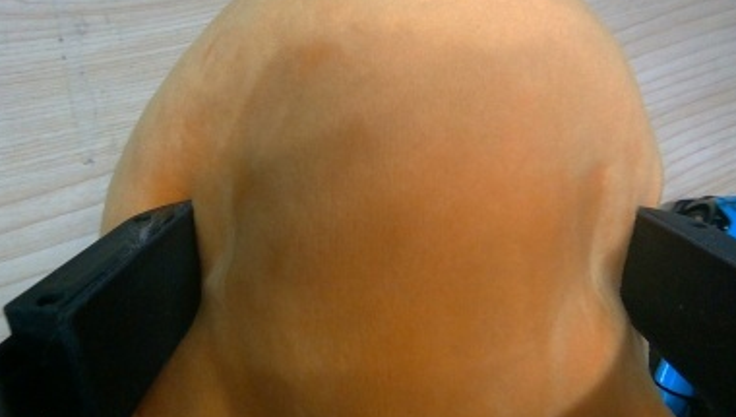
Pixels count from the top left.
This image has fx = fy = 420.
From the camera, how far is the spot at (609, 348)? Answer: The camera sees the spot at (609, 348) at a depth of 9.1 centimeters.
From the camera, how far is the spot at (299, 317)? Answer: The camera sees the spot at (299, 317) at a depth of 9.3 centimeters.
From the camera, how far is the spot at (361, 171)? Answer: The camera sees the spot at (361, 171) at a depth of 9.8 centimeters.
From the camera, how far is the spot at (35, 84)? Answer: The camera sees the spot at (35, 84) at a depth of 17.1 centimeters.
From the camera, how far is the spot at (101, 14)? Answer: The camera sees the spot at (101, 14) at a depth of 18.7 centimeters.
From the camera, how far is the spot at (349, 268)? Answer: The camera sees the spot at (349, 268) at a depth of 9.4 centimeters.
